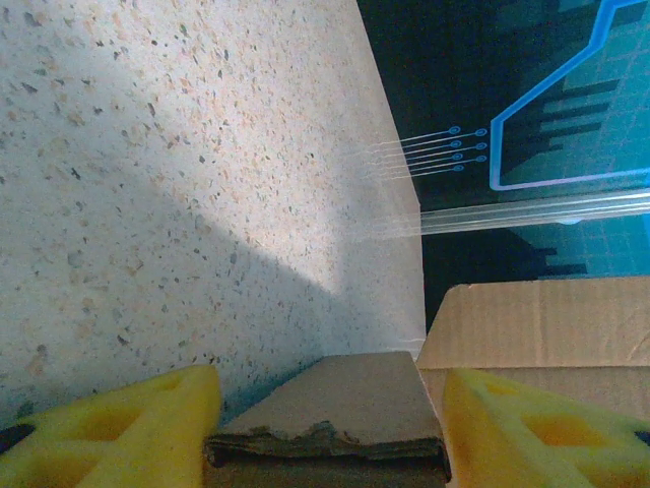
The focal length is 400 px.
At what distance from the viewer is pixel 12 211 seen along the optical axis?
80mm

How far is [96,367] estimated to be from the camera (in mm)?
95

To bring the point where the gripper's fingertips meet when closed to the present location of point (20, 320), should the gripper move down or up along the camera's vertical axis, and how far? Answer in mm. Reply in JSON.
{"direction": "up", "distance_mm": 19}

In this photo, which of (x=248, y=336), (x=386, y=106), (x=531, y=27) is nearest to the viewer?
(x=248, y=336)

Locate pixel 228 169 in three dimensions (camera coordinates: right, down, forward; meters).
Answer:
(-0.039, -0.029, 0.157)

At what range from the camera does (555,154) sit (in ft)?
2.15

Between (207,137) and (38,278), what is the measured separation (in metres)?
0.08

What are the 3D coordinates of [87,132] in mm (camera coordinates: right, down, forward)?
(-59, -28, 98)

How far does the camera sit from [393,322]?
1.476 feet

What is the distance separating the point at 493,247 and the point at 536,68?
0.40m

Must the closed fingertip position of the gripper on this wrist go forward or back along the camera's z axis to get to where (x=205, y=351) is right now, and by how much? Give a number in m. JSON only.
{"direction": "forward", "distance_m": 0.040}

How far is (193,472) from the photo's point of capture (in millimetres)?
79

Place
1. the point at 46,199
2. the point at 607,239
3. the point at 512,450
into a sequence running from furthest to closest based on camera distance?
the point at 607,239 > the point at 46,199 > the point at 512,450

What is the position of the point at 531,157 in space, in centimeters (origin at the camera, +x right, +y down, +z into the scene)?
(35.0, -14.6, 66.6)

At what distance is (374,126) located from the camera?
1.478ft

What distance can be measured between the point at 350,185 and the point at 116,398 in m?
0.28

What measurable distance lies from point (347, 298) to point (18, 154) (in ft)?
0.77

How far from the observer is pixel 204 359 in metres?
0.13

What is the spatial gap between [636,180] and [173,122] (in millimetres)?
851

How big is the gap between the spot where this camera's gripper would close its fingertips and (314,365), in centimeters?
11.0

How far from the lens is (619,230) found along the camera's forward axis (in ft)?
2.45

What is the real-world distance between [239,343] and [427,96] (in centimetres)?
49.6

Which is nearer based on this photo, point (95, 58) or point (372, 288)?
point (95, 58)

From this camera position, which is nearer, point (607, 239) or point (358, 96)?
point (358, 96)

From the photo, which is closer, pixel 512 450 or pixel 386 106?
pixel 512 450

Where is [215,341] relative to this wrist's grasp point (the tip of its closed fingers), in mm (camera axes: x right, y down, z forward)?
(-40, 0, 46)

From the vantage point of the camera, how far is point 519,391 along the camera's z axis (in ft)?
0.25
